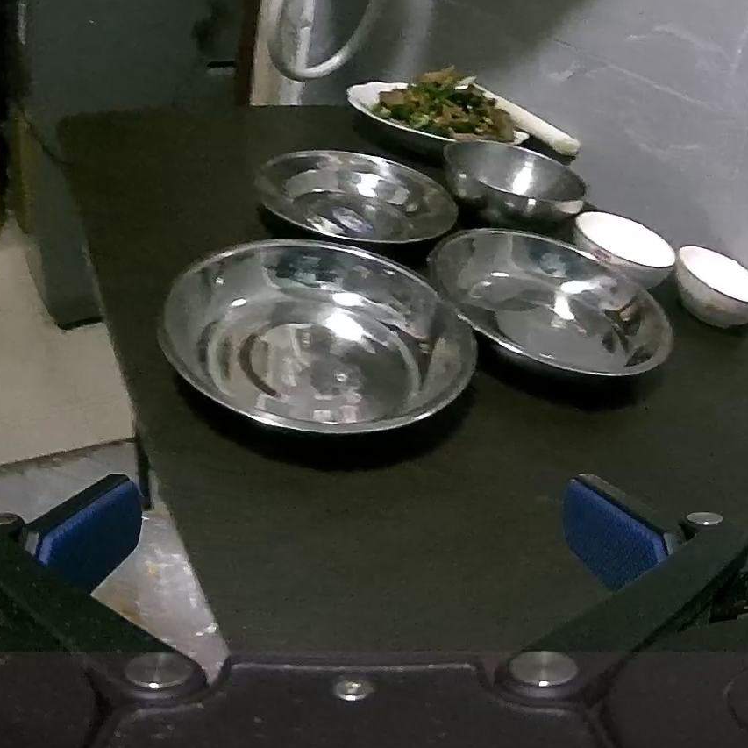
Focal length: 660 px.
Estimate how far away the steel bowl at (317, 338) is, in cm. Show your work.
True size ≈ 16.1 cm
Edges: (162, 318), (475, 357)
Size in the image = √((475 − 162)² + (357 − 318)²) = 315 px
Distance = focal length × true size / size in the image = 660 × 16.1 / 315 = 33.7 cm
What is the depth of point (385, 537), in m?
0.27
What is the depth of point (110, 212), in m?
0.45
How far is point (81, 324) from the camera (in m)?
1.47
